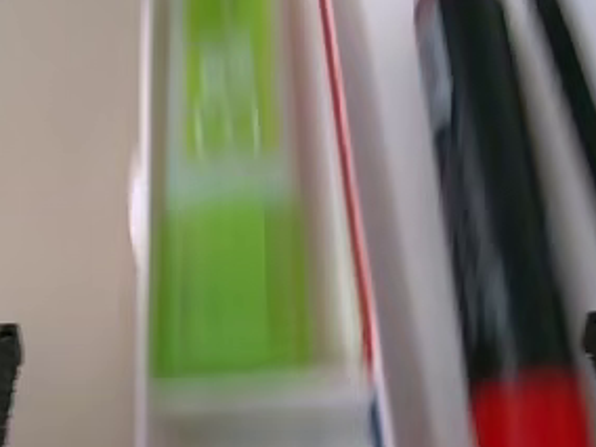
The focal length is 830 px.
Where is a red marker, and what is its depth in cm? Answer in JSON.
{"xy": [527, 403], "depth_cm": 13.5}
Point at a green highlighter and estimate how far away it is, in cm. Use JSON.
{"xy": [233, 313], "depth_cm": 14.6}
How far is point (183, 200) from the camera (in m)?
0.158
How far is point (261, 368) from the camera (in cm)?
14.1
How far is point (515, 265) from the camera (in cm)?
14.5
